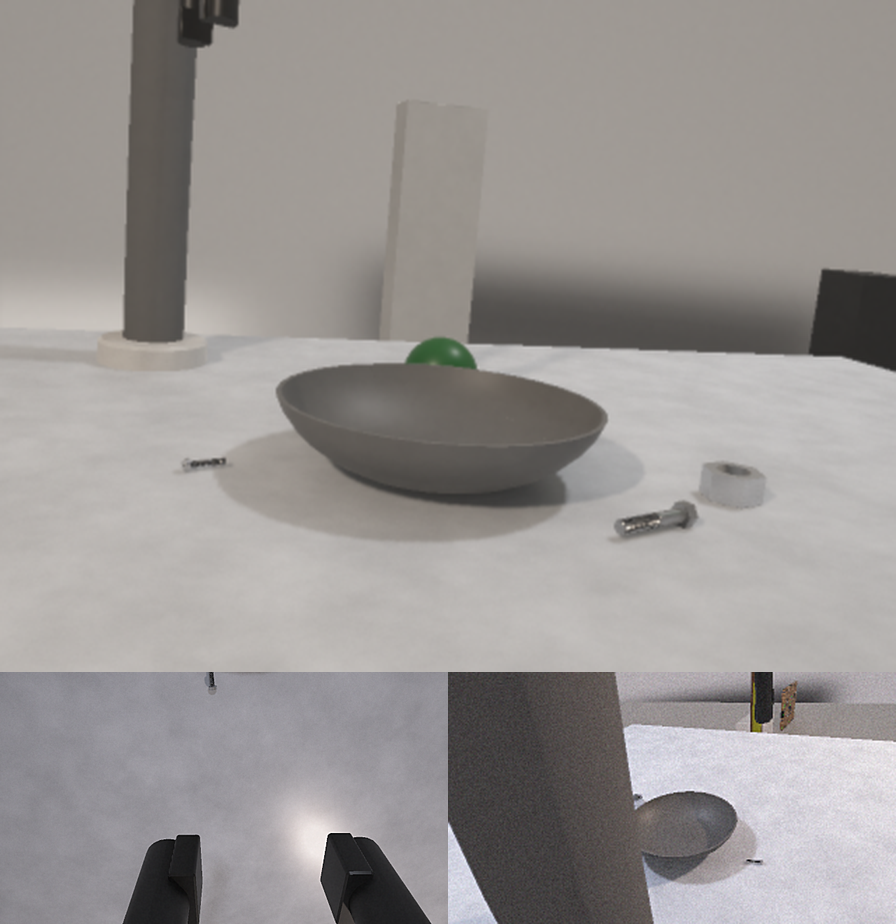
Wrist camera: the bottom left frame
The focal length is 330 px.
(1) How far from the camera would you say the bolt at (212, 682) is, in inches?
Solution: The bolt at (212, 682) sits about 11.4 in away.
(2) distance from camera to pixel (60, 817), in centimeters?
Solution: Roughly 34.6 cm from the viewpoint.
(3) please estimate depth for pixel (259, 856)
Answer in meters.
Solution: About 0.407 m from the camera.
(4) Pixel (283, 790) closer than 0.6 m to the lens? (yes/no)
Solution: yes
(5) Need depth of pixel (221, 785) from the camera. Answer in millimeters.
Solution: Its depth is about 349 mm.
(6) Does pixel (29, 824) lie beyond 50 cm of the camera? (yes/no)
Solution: no
